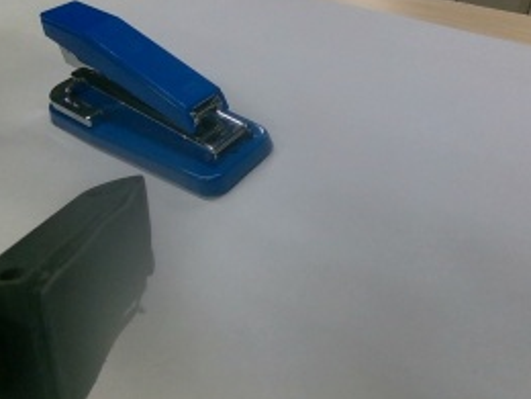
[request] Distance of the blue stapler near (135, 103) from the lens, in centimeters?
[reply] The blue stapler near (135, 103) sits about 22.6 centimeters away.
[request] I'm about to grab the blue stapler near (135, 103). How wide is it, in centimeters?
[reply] Just about 5.9 centimeters.
